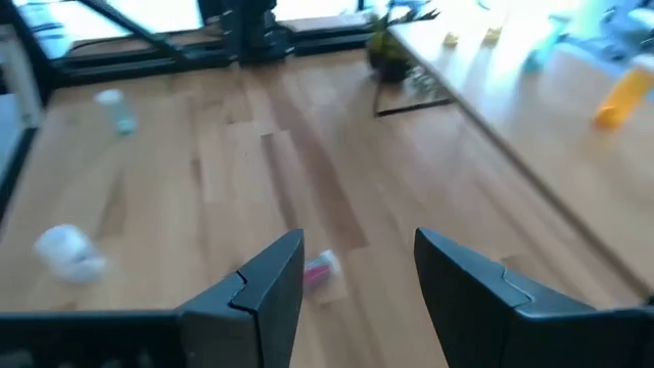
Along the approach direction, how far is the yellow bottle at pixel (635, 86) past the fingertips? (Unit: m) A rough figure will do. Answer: 0.20
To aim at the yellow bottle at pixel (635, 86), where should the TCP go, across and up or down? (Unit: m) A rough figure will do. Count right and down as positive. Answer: (+0.24, -0.04)
